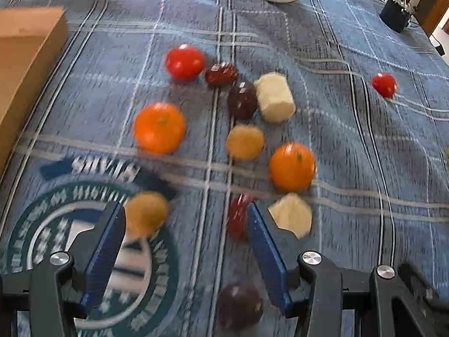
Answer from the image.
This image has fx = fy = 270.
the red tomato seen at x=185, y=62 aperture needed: 34 millimetres
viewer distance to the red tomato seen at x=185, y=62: 219 millimetres
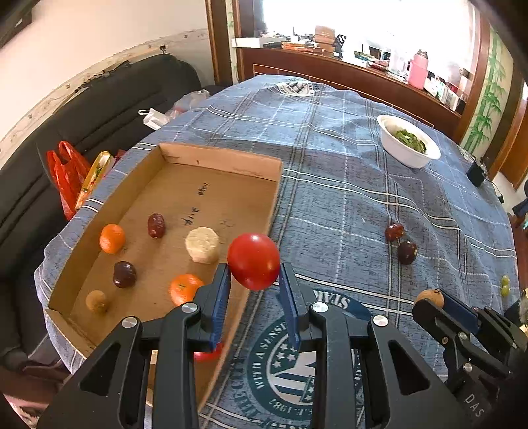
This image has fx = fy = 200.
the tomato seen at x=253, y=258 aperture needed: 29 millimetres
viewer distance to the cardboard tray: 273 millimetres
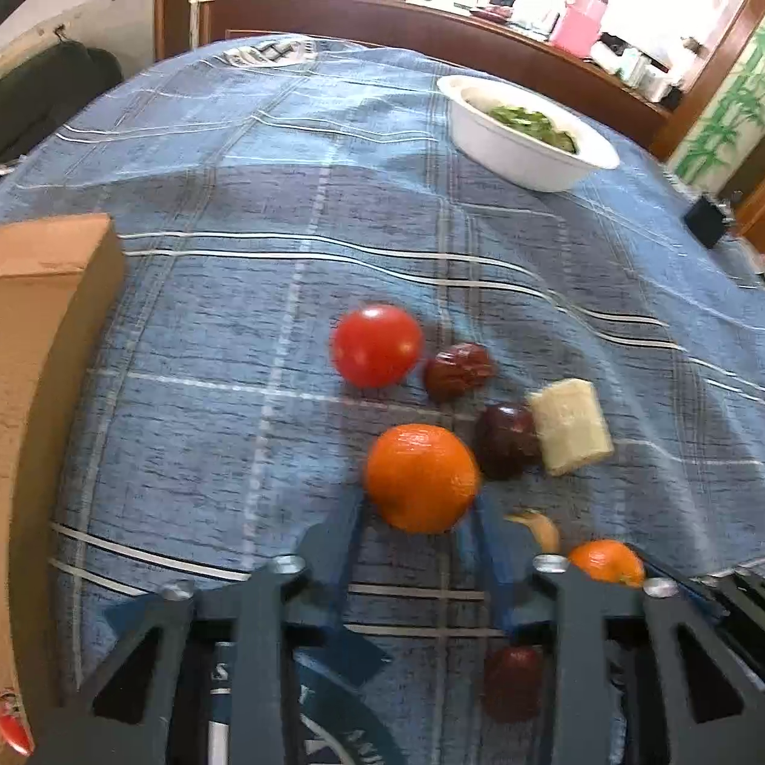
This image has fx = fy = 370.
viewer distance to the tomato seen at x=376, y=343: 130 millimetres
